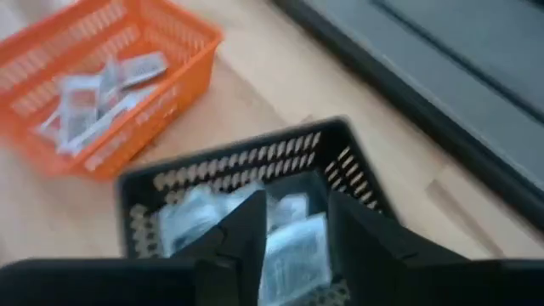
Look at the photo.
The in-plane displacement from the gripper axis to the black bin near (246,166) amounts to 3 cm left and 2 cm down.
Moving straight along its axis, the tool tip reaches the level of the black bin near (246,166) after 9 cm.
